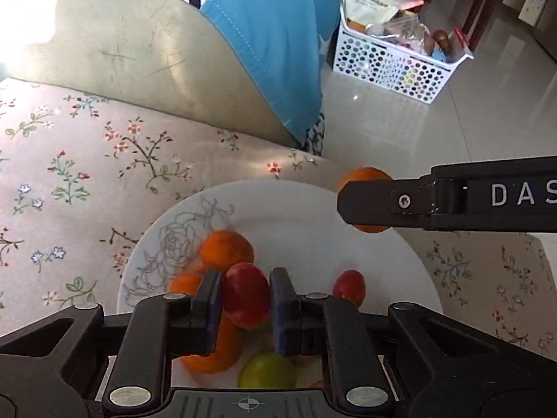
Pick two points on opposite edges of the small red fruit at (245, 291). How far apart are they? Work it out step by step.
True span ≈ 2.6 cm
Endpoints: (245, 262), (247, 329)
Span in the image = √((247 − 245)² + (329 − 262)²) = 67 px
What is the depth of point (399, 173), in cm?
94.9
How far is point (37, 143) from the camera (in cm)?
30.0
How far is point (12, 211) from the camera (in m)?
0.252
